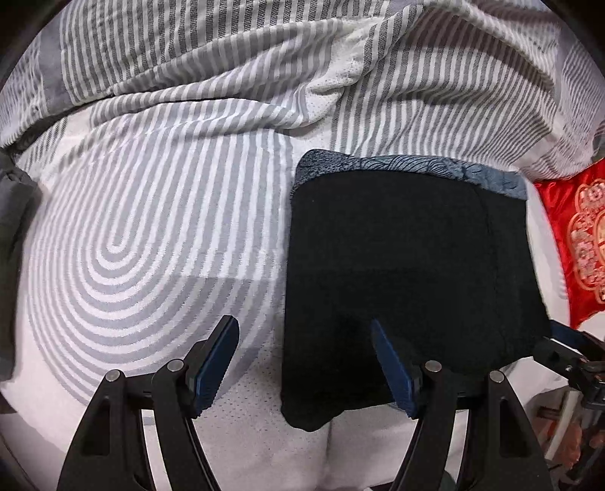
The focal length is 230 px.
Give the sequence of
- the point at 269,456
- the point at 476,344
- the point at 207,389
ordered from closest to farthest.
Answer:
the point at 207,389
the point at 476,344
the point at 269,456

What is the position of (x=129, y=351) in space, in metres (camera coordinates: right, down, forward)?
(-0.133, 0.073, 0.132)

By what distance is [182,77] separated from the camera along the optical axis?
17.9 cm

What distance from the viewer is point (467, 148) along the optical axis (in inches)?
10.04

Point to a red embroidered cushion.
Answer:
(578,245)

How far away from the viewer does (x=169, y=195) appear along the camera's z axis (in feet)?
0.573

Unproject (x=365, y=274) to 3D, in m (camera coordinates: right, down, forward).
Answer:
(0.038, 0.011, 0.138)

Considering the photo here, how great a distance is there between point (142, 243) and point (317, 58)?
260 mm

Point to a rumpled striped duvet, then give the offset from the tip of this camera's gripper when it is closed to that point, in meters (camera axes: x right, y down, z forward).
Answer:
(264, 64), offset (-0.040, -0.236, 0.050)

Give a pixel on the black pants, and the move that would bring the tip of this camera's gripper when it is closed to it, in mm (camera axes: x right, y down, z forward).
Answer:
[401, 271], offset (60, -25, 4)

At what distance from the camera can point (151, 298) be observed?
0.487 feet

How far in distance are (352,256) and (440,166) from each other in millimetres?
108

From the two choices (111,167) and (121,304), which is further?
(111,167)

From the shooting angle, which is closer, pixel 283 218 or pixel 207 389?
pixel 207 389

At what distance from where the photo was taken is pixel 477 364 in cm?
10.8

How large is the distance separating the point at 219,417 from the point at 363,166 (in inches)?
8.47

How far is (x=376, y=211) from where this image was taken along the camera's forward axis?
0.482ft

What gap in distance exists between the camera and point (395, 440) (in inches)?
5.94

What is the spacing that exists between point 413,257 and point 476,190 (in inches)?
3.68

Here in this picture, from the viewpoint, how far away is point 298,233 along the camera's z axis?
0.165 metres

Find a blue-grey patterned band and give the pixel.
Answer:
[408, 168]
